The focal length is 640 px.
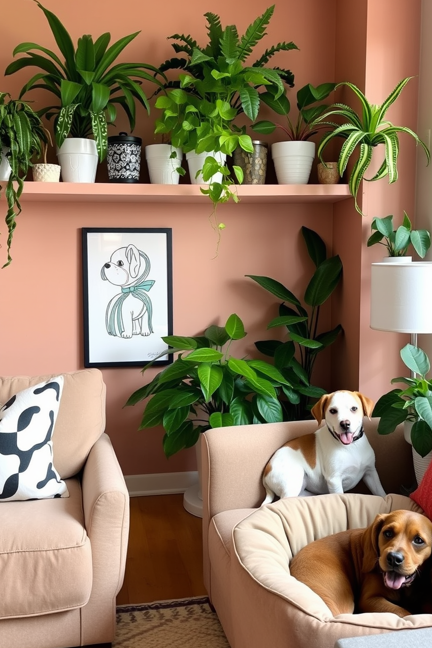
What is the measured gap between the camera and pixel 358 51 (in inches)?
111

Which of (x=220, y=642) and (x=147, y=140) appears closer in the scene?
(x=220, y=642)

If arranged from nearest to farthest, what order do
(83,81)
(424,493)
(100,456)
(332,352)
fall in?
(424,493), (100,456), (83,81), (332,352)

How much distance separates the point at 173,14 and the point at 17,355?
1.79 m

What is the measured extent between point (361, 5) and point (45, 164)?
1542 mm

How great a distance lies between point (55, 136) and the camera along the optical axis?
2632mm

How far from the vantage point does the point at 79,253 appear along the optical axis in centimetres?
305

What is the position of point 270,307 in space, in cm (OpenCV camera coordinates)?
(28, -8, 325)

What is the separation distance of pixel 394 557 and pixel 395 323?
0.93 m

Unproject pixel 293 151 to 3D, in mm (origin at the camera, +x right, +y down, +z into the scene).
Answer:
(354, -784, 2896)

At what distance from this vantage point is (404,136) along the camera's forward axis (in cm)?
277

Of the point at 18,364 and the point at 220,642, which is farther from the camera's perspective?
the point at 18,364

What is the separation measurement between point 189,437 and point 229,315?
717 millimetres

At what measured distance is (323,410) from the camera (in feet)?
7.36

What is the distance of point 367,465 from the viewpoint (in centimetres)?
222

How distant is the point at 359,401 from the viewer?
221 cm

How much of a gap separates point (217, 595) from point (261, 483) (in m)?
0.38

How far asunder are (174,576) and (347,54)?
2422mm

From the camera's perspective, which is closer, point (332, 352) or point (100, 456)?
point (100, 456)

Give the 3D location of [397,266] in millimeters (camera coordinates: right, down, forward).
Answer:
(638, -204, 2245)

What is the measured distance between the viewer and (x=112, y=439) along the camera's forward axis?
3186 mm

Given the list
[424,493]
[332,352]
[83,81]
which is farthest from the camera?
[332,352]

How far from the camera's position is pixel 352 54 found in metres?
2.91
